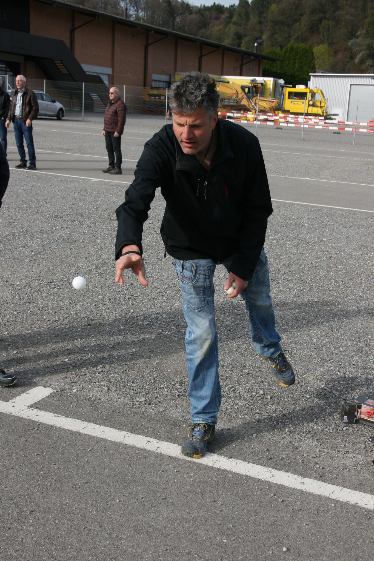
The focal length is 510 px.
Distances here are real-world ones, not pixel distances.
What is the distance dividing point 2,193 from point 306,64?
277 feet

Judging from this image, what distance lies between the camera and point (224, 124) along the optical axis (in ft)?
9.43

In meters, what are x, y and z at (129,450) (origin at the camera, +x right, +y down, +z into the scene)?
(-0.33, 0.97, 2.94)

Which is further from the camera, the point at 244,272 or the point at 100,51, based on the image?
the point at 100,51

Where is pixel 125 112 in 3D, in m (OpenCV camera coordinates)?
(-1.50, -4.10, 12.55)

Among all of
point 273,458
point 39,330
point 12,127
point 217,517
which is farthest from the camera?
point 12,127

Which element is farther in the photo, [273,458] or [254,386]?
[254,386]

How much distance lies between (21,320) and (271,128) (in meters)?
31.7

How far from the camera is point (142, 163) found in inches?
106

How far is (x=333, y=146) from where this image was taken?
76.1ft

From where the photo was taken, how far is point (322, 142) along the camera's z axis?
24.8 meters

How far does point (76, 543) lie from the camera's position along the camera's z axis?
89.7 inches

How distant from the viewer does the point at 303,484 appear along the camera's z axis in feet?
8.84

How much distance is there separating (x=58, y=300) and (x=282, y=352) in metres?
2.54

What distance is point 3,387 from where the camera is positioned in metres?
3.63

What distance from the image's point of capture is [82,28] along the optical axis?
44906mm

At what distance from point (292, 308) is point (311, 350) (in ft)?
3.07

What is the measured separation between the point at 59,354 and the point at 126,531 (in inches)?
78.6

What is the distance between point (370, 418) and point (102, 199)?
767 centimetres

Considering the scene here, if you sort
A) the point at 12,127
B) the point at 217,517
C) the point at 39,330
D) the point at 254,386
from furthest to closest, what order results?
the point at 12,127 > the point at 39,330 > the point at 254,386 > the point at 217,517

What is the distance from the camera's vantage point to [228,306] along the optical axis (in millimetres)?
5199

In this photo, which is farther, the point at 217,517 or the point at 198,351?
the point at 198,351

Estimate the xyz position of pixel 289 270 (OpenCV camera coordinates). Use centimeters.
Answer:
(127, -12, 635)
